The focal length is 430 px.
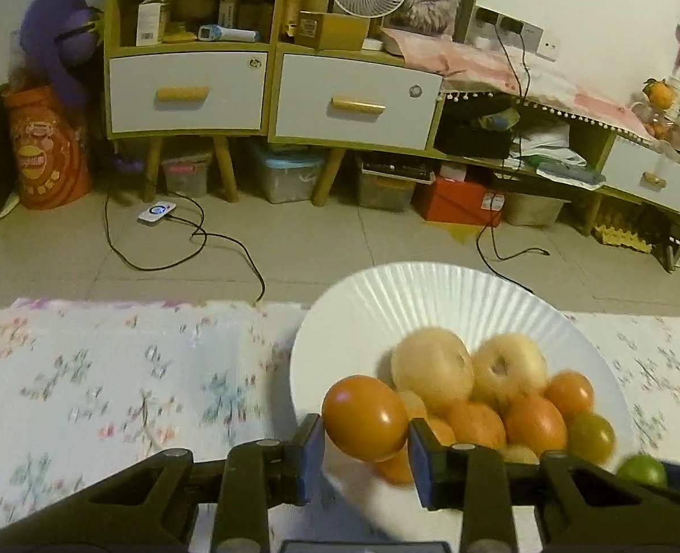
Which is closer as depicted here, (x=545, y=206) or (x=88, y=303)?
(x=88, y=303)

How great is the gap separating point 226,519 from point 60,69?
1104 mm

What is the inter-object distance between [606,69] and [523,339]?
1.388 m

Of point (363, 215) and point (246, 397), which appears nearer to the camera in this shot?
point (246, 397)

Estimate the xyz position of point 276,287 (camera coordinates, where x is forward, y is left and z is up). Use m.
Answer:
(0.830, 0.124, -0.020)

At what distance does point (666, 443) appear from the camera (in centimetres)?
23.3

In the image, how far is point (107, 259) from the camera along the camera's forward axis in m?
0.829

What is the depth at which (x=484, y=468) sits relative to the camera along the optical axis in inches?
3.33

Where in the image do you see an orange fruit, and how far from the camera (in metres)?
(364,417), 0.141 metres

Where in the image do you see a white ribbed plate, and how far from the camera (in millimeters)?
[378,303], 272 millimeters

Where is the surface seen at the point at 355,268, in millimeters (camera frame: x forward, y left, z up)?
(916, -33, 18)

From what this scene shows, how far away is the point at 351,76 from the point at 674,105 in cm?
119.8

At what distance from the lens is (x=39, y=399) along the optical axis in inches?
8.01

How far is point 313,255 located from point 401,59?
493 millimetres

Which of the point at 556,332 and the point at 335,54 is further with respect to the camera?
the point at 335,54

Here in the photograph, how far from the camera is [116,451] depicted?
0.188 metres

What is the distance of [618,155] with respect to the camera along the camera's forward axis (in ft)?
3.327

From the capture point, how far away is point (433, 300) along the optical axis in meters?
0.288

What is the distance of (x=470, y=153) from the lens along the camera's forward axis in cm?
100.0
